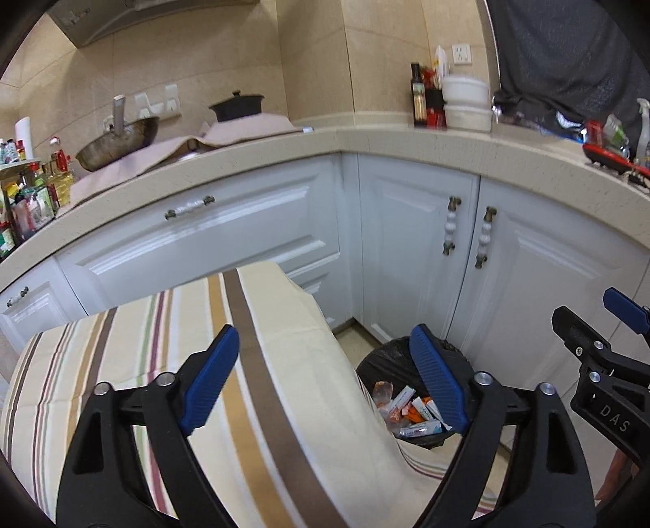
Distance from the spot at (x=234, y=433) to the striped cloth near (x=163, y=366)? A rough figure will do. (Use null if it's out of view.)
15 cm
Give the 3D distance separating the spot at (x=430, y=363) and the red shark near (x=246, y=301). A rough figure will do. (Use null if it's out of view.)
null
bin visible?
yep
